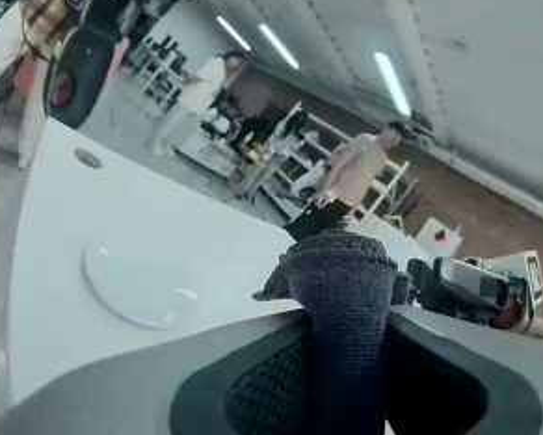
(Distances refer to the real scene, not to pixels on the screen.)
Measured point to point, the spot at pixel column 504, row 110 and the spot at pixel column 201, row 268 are 3.8 m apart.
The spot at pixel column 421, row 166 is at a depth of 4.6 m.
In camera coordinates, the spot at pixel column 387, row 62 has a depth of 2.9 m.
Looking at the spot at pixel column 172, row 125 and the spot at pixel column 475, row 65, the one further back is the spot at pixel column 172, row 125.
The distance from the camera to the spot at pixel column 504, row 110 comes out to 2.5 m.
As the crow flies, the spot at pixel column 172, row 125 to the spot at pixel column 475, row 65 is 3.8 m.
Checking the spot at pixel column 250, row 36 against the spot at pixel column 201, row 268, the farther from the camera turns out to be the spot at pixel column 250, row 36.
